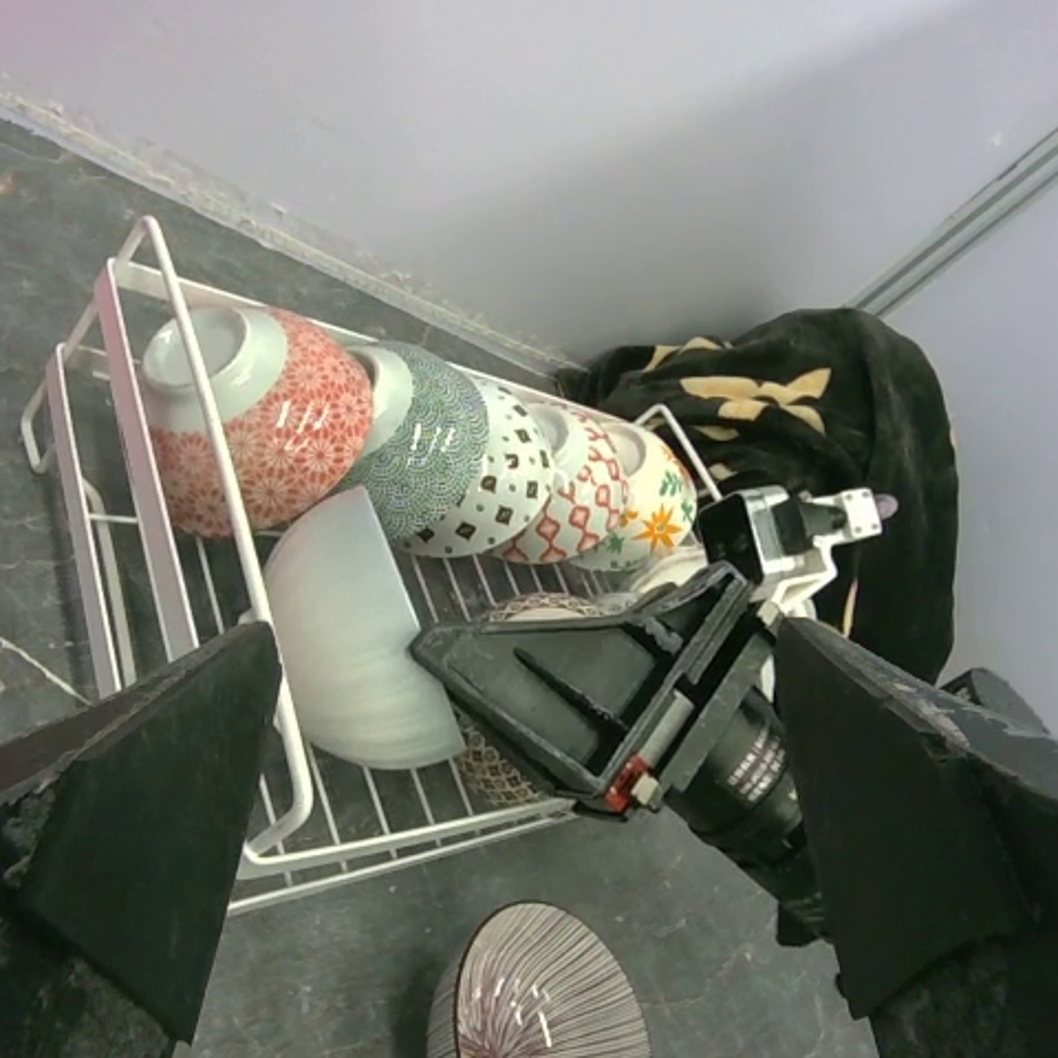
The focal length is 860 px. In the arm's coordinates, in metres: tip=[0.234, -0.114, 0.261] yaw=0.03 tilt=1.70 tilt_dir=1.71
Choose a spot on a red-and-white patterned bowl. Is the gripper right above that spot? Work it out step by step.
Red-and-white patterned bowl: at (289, 391)
Going straight down, the gripper lands at: (1, 1042)
Gap right in the image: about -0.022 m, ignoring height (the point only appears right of the landing spot because of the viewpoint)
Gap up in the image: about 0.206 m
Image right, in the arm's axes = (cos(yaw), sin(yaw)) = (cos(0.03), sin(0.03)) = (1.000, 0.030)
Image up, in the arm's axes = (-sin(yaw), cos(yaw)) = (-0.030, 1.000)
Move = gap right * image right + gap up * image up = -0.022 * (1.000, 0.030) + 0.206 * (-0.030, 1.000) = (-0.028, 0.205) m
Goal = tip + move = (0.234, -0.114) + (-0.028, 0.205) = (0.206, 0.091) m
Length of the move = sqrt((-0.028)^2 + 0.205^2) = 0.207 m
Lined up (within 0.02 m)? 0.207 >= 0.02, so no
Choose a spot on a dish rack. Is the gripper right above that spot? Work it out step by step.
Dish rack: at (333, 825)
Going straight down, the gripper lands at: (1, 1042)
Gap right in the image: about 0.100 m
Gap up in the image: about 0.113 m
Image right, in the arm's axes = (cos(yaw), sin(yaw)) = (cos(0.03), sin(0.03)) = (1.000, 0.030)
Image up, in the arm's axes = (-sin(yaw), cos(yaw)) = (-0.030, 1.000)
Move = gap right * image right + gap up * image up = 0.100 * (1.000, 0.030) + 0.113 * (-0.030, 1.000) = (0.097, 0.116) m
Goal = tip + move = (0.234, -0.114) + (0.097, 0.116) = (0.331, 0.002) m
Length of the move = sqrt(0.097^2 + 0.116^2) = 0.151 m
Lined up (within 0.02 m)? 0.151 >= 0.02, so no
